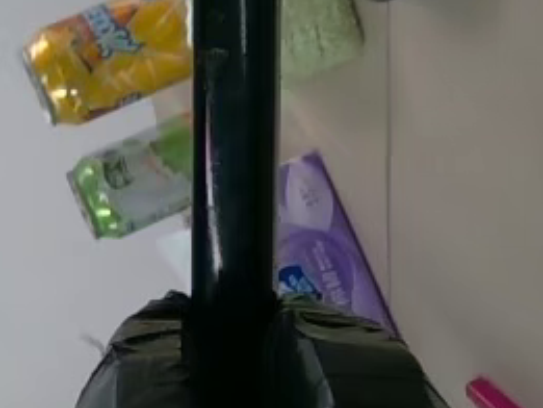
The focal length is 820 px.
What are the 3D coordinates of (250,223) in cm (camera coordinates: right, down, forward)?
(-0.2, 0.2, 9.1)

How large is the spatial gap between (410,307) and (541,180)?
0.457 feet

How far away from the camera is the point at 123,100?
0.464 m

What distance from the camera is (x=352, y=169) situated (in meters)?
0.376

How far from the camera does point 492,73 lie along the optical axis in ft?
0.842

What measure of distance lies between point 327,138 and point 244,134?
0.298 m

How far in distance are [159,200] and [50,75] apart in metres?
0.108

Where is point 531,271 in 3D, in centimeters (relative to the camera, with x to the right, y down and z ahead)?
(8.3, 2.2, 28.1)

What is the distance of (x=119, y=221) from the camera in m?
0.508

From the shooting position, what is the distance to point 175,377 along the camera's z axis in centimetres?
7.4

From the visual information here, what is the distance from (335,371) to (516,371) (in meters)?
0.261

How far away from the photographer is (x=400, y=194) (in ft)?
1.132

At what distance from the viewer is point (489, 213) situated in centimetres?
29.1

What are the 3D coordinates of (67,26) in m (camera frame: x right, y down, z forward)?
(-0.112, -0.098, 0.447)

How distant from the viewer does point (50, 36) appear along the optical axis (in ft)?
1.456

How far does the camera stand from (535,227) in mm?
269
